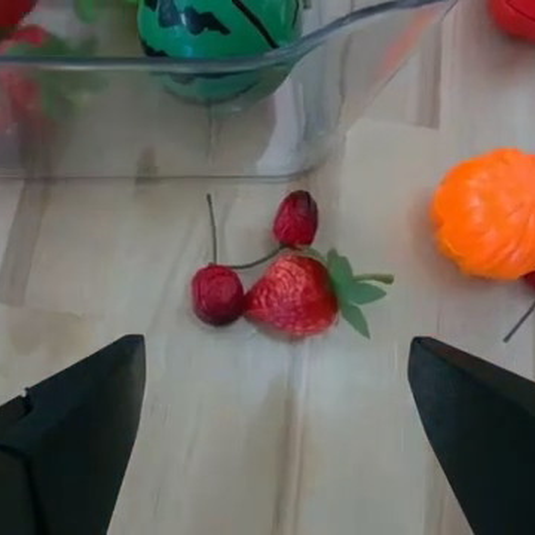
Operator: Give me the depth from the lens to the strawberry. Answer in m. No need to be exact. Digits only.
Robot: 0.17
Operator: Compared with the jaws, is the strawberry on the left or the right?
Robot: right
